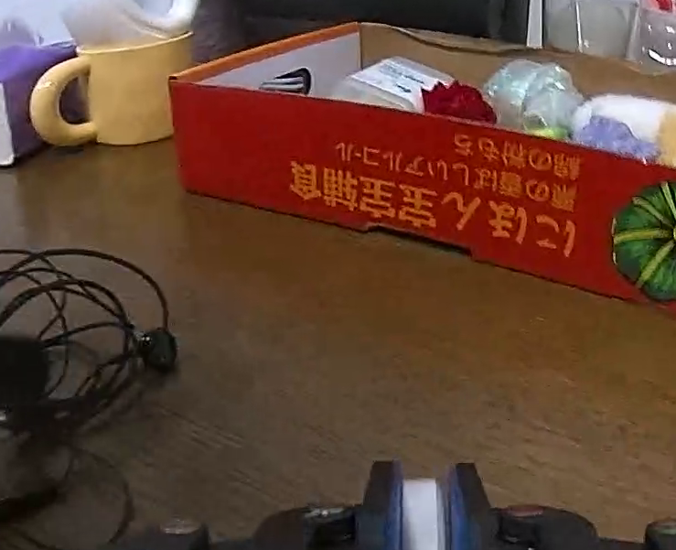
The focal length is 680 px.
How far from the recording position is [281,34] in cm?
63.3

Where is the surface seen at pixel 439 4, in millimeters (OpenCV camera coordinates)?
(81, -230, 540)

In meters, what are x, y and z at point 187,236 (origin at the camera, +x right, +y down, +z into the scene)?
(-0.082, -0.021, 0.362)

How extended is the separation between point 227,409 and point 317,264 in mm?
108

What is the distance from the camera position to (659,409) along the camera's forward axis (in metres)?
0.230

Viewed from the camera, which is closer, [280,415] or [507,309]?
[280,415]

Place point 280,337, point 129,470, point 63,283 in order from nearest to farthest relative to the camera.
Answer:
point 129,470, point 280,337, point 63,283

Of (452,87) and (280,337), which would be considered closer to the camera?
(280,337)

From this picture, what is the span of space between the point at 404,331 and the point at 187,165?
0.629 feet

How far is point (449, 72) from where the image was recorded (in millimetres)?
516

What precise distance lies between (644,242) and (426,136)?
0.360ft

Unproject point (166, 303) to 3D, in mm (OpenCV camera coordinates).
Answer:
(-79, 12, 304)

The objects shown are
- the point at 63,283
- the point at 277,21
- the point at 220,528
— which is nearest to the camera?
the point at 220,528

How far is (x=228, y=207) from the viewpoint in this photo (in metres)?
0.391

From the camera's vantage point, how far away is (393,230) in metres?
0.359

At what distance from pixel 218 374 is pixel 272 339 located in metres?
0.030

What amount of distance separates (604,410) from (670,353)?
0.053 m

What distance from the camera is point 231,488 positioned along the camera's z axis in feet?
0.682

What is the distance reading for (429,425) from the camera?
9.06 inches

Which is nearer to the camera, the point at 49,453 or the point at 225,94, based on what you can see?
the point at 49,453

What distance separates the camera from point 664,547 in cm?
7.7

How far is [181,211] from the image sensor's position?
1.277 feet
